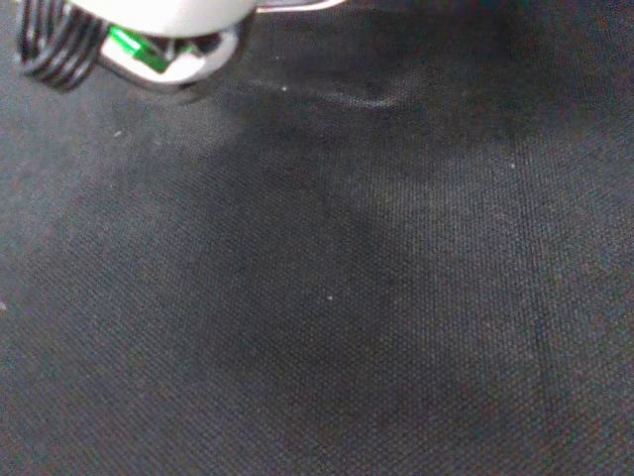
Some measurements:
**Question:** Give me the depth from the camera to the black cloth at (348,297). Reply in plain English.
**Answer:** The distance between the lens and the black cloth at (348,297) is 11.2cm.

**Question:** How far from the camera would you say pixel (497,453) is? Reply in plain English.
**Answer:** Pixel (497,453) appears at a camera distance of 9.2cm.

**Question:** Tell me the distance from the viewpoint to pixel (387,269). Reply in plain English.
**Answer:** The z-distance from the camera to pixel (387,269) is 11.4cm.

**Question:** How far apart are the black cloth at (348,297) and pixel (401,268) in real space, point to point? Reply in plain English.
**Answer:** A straight line from the black cloth at (348,297) to pixel (401,268) would be 1.2cm long.

